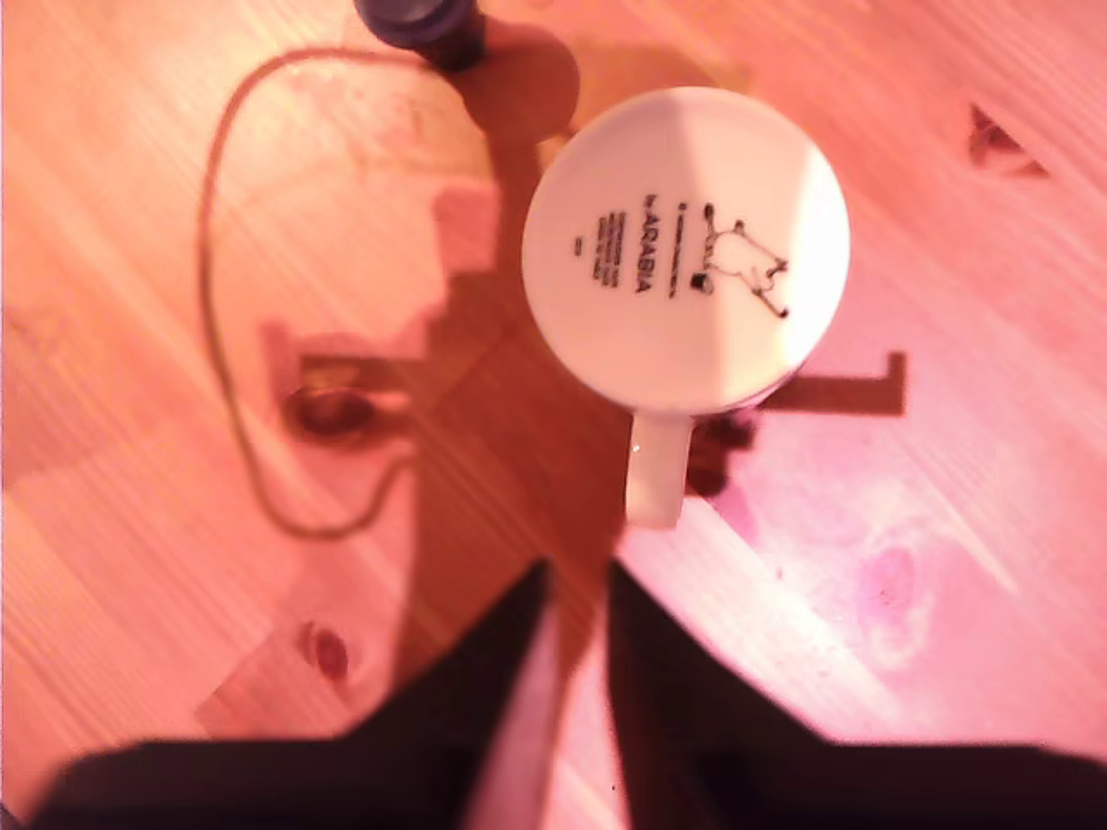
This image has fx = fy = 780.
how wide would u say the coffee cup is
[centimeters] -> 6.9 cm
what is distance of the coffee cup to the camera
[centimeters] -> 17.0 cm
